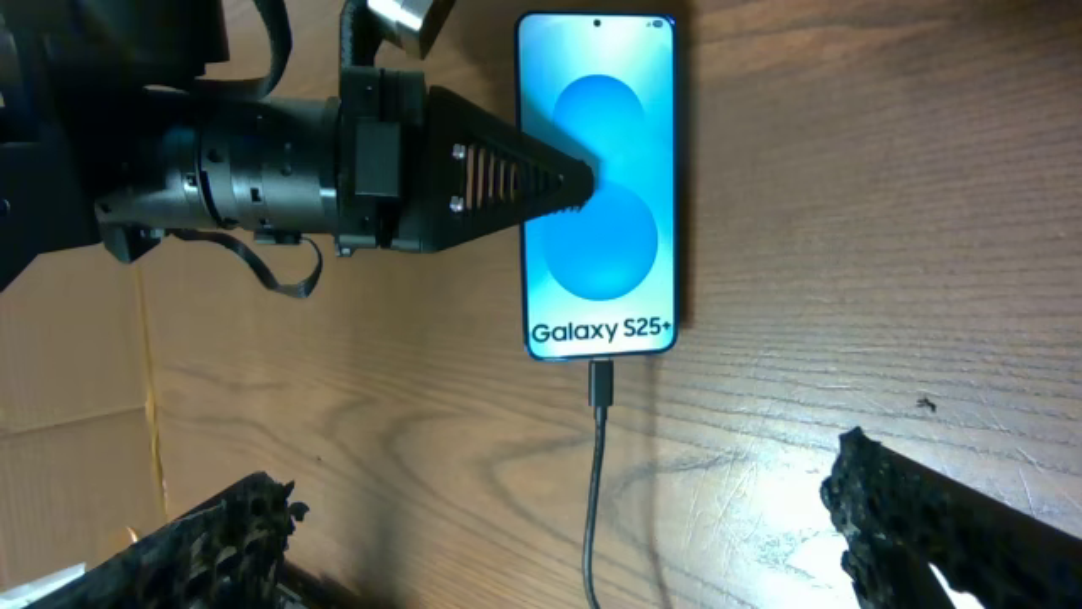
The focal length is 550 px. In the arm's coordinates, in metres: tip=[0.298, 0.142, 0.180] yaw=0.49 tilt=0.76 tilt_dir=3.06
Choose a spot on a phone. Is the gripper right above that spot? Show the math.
Phone: at (595, 60)
Going straight down, the gripper lands at: (806, 366)
Gap right in the image ≈ -0.080 m
Gap up in the image ≈ 0.138 m
Image right, in the arm's axes = (cos(yaw), sin(yaw)) = (cos(0.49), sin(0.49)) = (0.882, 0.471)
Image up, in the arm's axes = (-sin(yaw), cos(yaw)) = (-0.471, 0.882)
Move = gap right × image right + gap up × image up = -0.080 × (0.882, 0.471) + 0.138 × (-0.471, 0.882) = (-0.136, 0.084) m
Goal = tip + move = (0.298, 0.142) + (-0.136, 0.084) = (0.162, 0.226) m
Length of the move = √((-0.136)² + 0.084²) = 0.160 m
Lined up (within 0.02 m)? 0.160 ≥ 0.02, so no
